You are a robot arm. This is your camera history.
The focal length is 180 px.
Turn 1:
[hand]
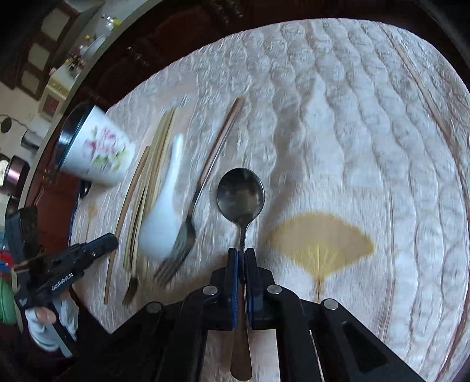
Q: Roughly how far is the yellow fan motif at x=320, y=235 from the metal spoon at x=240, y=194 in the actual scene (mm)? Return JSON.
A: {"estimate_mm": 65}
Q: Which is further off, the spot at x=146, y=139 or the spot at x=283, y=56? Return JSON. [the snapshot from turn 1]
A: {"estimate": "spot at x=146, y=139"}
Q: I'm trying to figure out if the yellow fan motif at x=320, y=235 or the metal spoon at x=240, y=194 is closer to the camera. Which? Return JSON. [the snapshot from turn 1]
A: {"estimate": "yellow fan motif"}
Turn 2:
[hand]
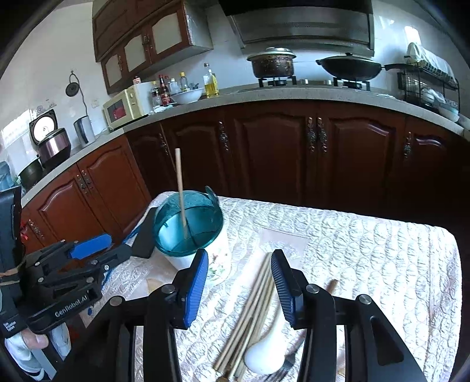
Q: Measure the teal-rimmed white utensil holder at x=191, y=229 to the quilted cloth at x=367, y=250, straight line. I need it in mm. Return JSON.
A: {"estimate_mm": 328}
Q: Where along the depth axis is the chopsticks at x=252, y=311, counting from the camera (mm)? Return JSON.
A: {"estimate_mm": 255}
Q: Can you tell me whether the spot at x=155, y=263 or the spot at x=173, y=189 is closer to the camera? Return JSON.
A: {"estimate": "spot at x=155, y=263"}
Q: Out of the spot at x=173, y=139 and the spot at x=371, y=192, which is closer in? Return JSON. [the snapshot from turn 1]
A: {"estimate": "spot at x=371, y=192"}
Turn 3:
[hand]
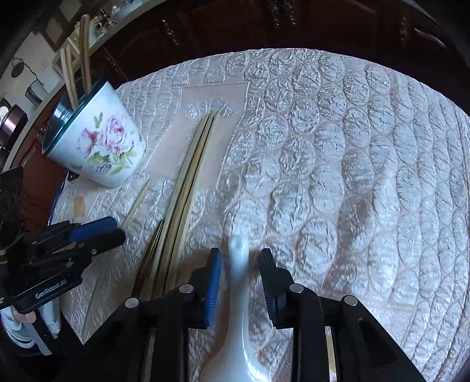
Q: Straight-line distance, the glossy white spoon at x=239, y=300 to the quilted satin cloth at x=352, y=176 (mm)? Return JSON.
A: {"estimate_mm": 129}
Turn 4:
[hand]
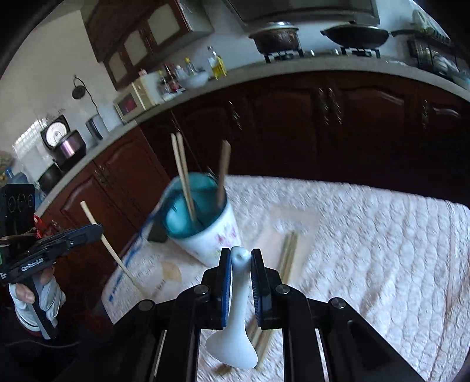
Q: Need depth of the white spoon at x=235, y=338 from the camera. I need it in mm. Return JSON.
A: {"estimate_mm": 110}
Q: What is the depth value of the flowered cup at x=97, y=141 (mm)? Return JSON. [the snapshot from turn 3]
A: {"estimate_mm": 138}
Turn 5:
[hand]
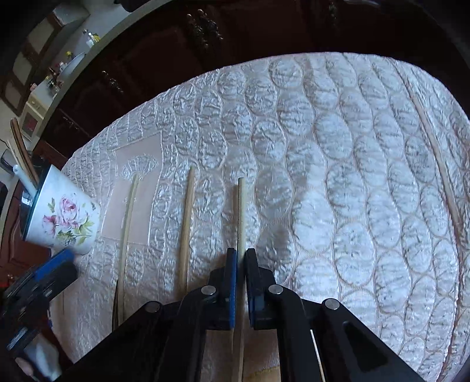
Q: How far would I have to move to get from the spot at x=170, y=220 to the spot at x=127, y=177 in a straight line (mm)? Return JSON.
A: {"estimate_mm": 111}
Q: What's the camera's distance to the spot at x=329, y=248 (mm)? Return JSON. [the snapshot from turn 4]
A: {"estimate_mm": 269}
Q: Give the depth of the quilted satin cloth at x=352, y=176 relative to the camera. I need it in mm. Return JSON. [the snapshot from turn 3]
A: {"estimate_mm": 125}
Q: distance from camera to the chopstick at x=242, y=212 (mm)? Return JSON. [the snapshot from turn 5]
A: {"estimate_mm": 139}
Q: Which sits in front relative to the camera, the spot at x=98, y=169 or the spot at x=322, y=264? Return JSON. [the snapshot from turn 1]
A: {"estimate": "spot at x=322, y=264"}
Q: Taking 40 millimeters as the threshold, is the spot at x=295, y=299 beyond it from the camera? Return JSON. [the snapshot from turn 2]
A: {"estimate": true}
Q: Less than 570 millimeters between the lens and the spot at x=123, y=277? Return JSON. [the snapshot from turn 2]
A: {"estimate": true}
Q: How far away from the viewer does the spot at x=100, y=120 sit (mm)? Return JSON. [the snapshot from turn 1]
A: {"estimate_mm": 185}
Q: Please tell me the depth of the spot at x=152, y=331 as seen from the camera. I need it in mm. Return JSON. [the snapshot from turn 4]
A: {"estimate_mm": 54}
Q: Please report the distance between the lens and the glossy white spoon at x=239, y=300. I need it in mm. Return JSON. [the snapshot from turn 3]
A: {"estimate_mm": 113}
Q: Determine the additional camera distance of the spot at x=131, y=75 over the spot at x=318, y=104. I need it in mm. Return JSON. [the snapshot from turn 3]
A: {"estimate_mm": 479}
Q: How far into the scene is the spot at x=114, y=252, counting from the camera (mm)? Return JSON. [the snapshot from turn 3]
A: {"estimate_mm": 160}
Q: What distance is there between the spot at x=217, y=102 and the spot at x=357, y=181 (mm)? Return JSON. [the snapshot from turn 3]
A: {"estimate_mm": 171}
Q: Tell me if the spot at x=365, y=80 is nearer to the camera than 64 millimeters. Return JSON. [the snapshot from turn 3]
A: {"estimate": false}
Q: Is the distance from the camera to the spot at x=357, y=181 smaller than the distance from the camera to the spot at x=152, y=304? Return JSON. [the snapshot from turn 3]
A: {"estimate": false}
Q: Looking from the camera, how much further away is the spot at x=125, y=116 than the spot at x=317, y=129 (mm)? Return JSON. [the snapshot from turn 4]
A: {"estimate_mm": 629}
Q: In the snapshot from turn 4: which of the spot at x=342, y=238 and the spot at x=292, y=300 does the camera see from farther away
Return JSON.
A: {"estimate": "spot at x=342, y=238"}
